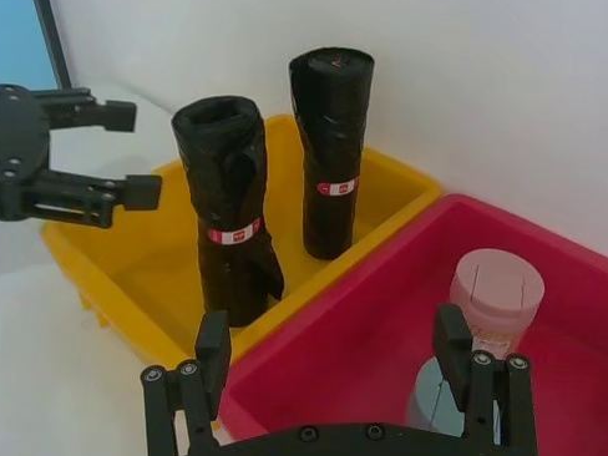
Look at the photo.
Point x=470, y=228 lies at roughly 36 cm from the camera.
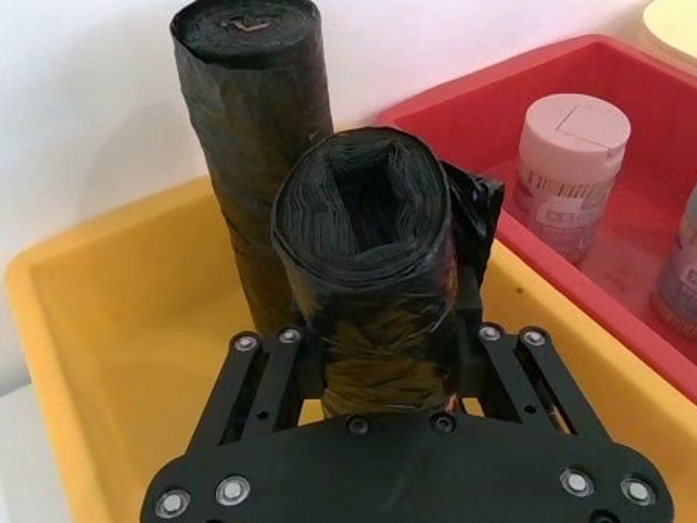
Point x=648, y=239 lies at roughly 34 cm from the camera.
